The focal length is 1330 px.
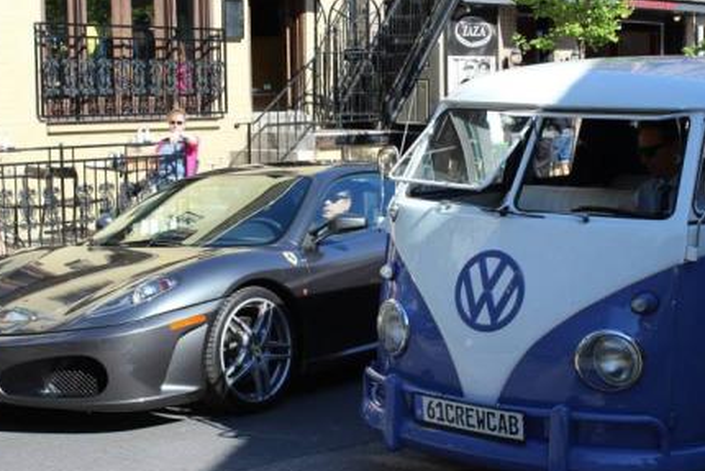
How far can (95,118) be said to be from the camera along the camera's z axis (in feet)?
57.2

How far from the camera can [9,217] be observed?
1495cm

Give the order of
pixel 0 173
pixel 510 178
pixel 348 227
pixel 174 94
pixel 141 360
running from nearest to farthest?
1. pixel 510 178
2. pixel 141 360
3. pixel 348 227
4. pixel 0 173
5. pixel 174 94

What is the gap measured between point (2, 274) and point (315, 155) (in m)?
10.9

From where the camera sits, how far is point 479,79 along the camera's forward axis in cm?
666

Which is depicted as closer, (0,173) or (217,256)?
(217,256)

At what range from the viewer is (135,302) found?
732cm

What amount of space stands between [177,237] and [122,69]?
9883 millimetres

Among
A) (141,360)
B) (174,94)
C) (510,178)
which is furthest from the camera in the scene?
(174,94)

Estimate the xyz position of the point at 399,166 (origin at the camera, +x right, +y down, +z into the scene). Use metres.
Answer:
(0.24, -0.35, 6.72)

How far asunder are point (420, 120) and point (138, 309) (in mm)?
14986

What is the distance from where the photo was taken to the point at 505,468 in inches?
223

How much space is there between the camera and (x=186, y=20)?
19039 mm

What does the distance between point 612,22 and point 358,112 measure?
169 inches

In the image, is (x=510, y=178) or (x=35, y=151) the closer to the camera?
(x=510, y=178)

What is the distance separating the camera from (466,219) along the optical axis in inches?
236

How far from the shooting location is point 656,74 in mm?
6006

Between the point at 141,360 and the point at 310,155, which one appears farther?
the point at 310,155

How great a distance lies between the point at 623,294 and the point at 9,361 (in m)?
3.42

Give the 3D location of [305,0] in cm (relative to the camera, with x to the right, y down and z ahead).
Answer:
(-72, -362, 2047)

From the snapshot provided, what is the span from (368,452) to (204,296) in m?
1.31

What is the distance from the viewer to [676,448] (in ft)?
17.9

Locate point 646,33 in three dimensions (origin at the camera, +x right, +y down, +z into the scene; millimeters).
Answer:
(6180, -4234, 27767)
